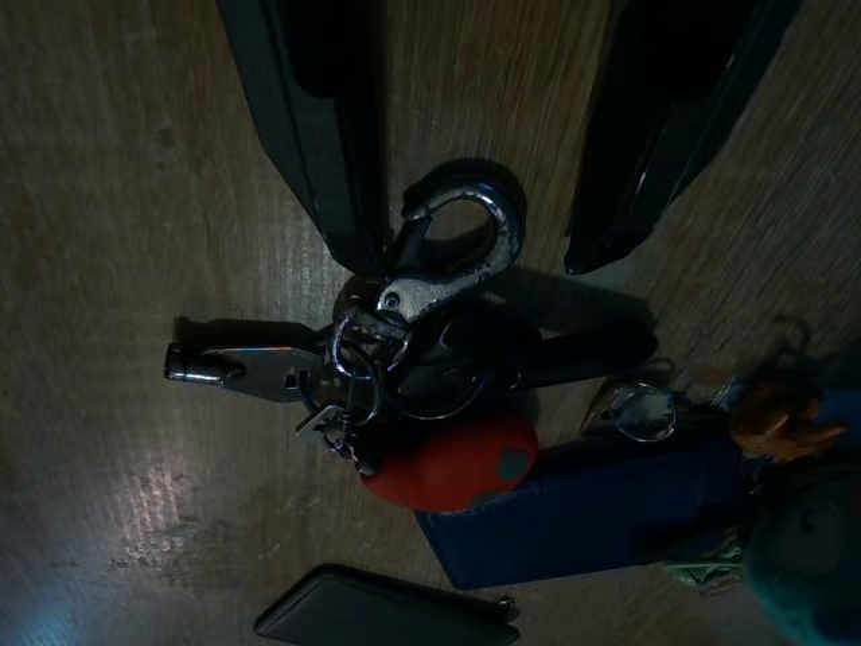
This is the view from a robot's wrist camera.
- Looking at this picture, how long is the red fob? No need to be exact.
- 44 mm
